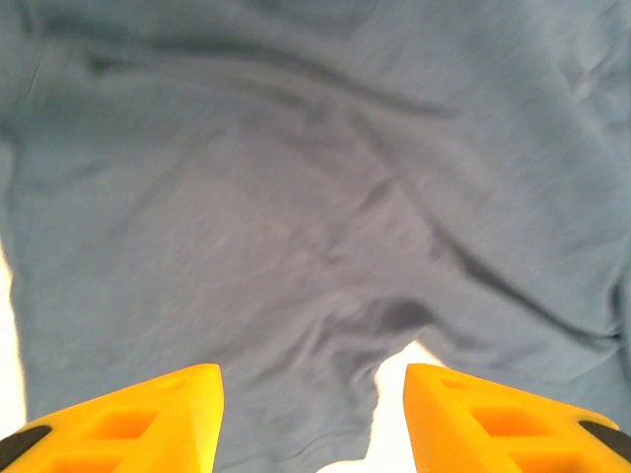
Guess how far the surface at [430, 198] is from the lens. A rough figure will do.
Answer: That's 22 cm.
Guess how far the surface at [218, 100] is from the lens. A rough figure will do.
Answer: That's 17 cm.
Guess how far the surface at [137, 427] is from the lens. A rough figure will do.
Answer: That's 7 cm.
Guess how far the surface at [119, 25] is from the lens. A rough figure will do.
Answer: That's 15 cm.
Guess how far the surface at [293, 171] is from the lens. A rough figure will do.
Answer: That's 19 cm.
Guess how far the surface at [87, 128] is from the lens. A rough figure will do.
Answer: That's 16 cm.
